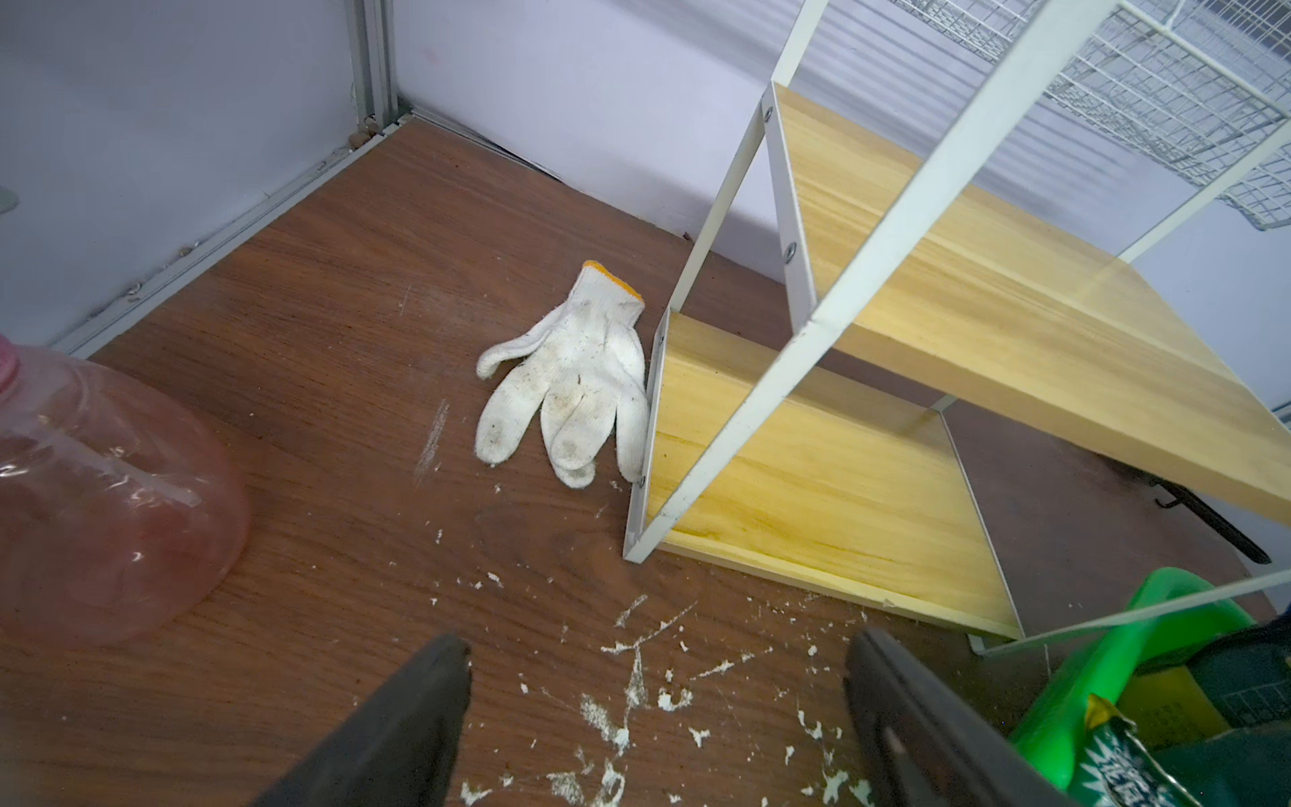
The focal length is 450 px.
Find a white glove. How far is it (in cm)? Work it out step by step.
Location: (580, 374)
Edges: (476, 372), (643, 375)
Span in pixels = √((643 - 476)² + (375 - 372)²) = 167 px
True span ≈ 12.8 cm
Depth = focal length · true span / span in pixels = 450 · 12.8 / 167 = 34.5 cm
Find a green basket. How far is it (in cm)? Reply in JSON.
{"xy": [1046, 738], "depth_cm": 21.8}
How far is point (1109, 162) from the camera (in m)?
0.48
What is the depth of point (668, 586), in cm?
28.9
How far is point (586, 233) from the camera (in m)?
0.47
